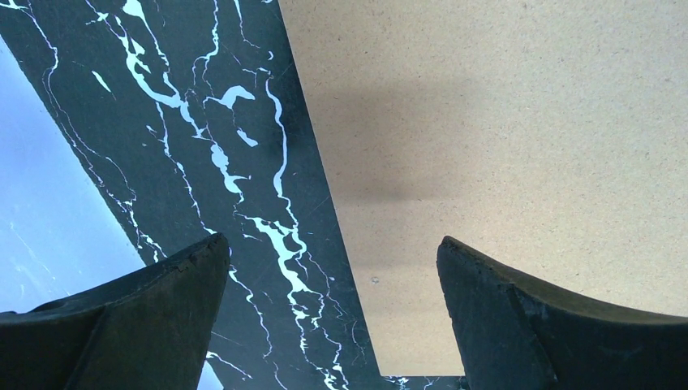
Tell me the distance from the viewpoint to the spot at x=683, y=257. Tell me briefly.
The spot at x=683, y=257 appears at a camera distance of 182 millimeters.
Distance of the spot at x=273, y=99 from the lens? Tell me briefly.
Measured from the camera, the spot at x=273, y=99 is 155 millimeters away.
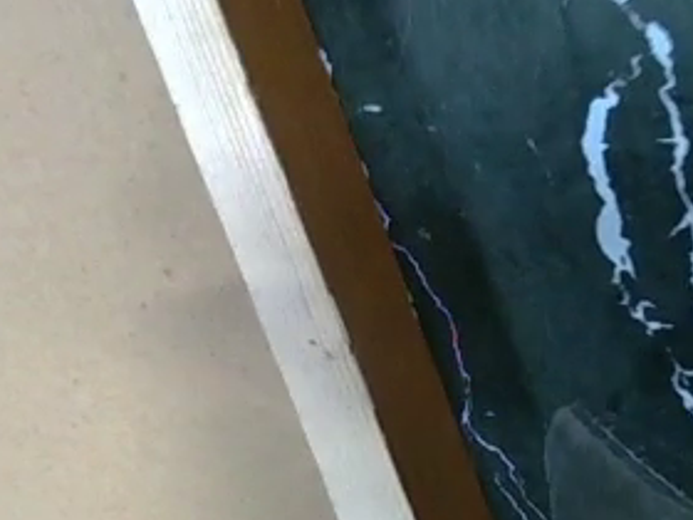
Tell me the distance from the viewpoint to the spot at x=21, y=60. Tell me briefly.
The spot at x=21, y=60 appears at a camera distance of 190 millimeters.
Distance of the spot at x=77, y=305 from the lens? Tell me briefly.
Measured from the camera, the spot at x=77, y=305 is 204 millimeters away.
